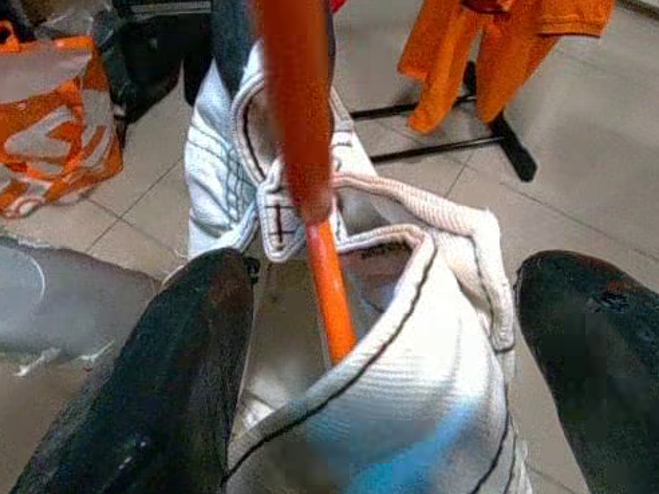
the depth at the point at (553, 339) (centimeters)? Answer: 9.1 cm
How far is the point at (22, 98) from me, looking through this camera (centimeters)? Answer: 91.5 cm
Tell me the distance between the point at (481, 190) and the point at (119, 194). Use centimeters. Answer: 75.3 cm
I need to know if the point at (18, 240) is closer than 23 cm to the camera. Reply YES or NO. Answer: NO
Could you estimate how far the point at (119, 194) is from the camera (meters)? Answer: 1.124 m
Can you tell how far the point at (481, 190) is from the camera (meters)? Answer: 1.132 m
